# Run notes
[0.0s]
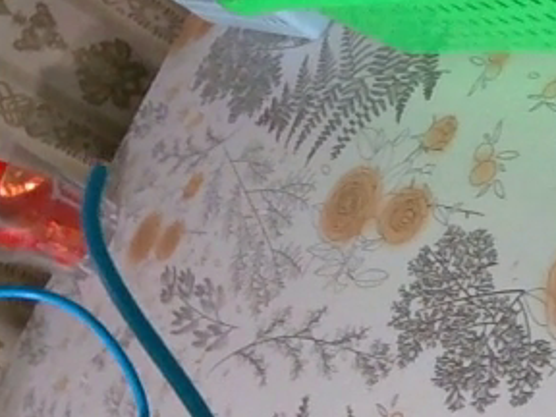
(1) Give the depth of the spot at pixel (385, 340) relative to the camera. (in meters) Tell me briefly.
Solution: Its depth is about 0.297 meters.
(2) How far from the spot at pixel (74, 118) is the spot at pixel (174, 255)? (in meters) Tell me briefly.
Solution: roughly 0.291 meters
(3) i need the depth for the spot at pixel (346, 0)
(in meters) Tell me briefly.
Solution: Maybe 0.246 meters.
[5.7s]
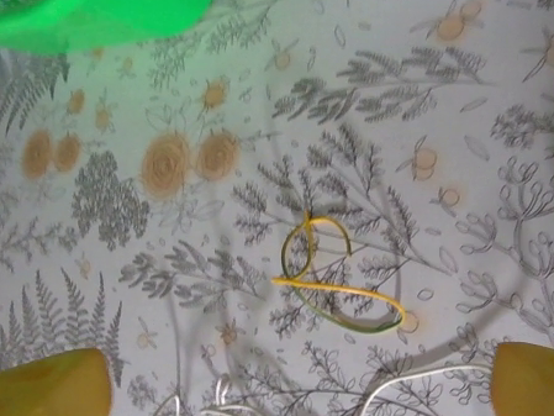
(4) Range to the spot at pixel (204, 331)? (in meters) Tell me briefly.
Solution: The camera is 0.261 meters from the spot at pixel (204, 331).
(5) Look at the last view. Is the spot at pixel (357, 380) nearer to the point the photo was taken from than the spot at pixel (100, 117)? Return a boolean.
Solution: true
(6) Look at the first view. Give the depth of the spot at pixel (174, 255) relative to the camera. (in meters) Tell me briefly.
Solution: It's roughly 0.483 meters from the lens.
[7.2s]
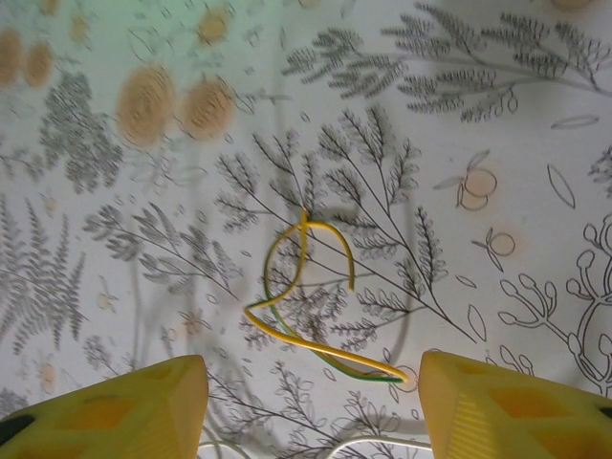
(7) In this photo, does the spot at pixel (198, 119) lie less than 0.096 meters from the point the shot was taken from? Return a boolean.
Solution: false
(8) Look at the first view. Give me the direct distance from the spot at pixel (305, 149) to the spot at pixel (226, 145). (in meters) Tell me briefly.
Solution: Looks like 0.096 meters.
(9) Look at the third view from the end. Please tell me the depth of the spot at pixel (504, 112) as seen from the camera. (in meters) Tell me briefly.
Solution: 0.299 meters from the camera.
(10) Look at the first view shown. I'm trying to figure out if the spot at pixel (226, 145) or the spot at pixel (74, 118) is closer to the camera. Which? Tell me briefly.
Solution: The nearer one is the spot at pixel (226, 145).
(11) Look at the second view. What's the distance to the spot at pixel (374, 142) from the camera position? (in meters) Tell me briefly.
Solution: 0.221 meters from the camera.
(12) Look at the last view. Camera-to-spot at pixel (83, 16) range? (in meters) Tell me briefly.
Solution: About 0.212 meters from the camera.
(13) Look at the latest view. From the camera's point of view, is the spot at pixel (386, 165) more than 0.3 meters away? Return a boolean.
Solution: false
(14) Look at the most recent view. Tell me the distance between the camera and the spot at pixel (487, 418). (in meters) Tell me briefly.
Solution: Roughly 0.061 meters from the viewpoint.
